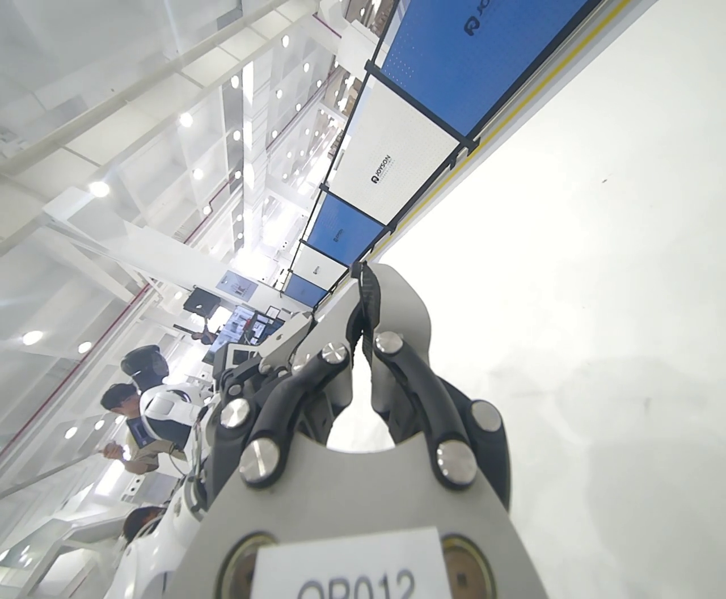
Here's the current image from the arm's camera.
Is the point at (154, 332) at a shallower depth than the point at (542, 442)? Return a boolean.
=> False
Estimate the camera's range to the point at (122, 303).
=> 4.3 m
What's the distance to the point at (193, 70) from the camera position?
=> 3.0 m
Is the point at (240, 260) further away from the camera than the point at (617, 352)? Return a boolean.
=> True
